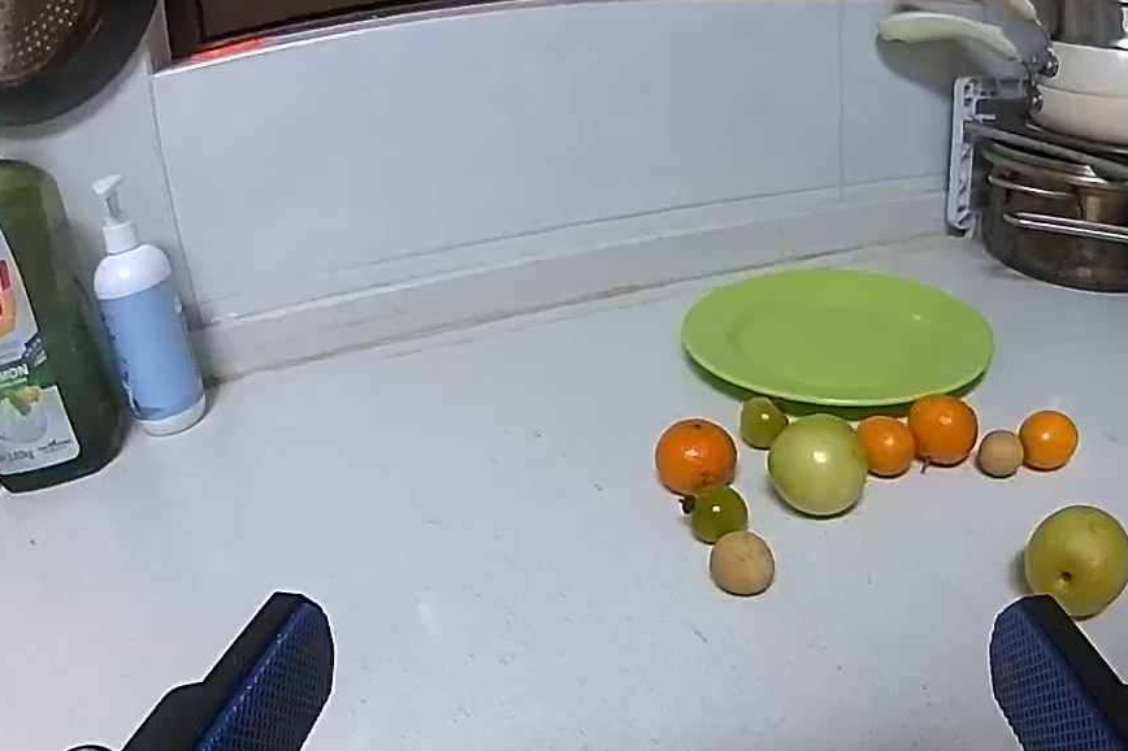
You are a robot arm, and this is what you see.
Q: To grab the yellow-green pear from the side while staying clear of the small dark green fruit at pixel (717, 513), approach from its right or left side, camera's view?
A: Right
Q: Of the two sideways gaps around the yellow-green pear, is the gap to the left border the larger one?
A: Yes
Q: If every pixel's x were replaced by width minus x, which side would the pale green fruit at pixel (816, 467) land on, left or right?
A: Left
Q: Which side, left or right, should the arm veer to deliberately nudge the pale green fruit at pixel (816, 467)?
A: Right
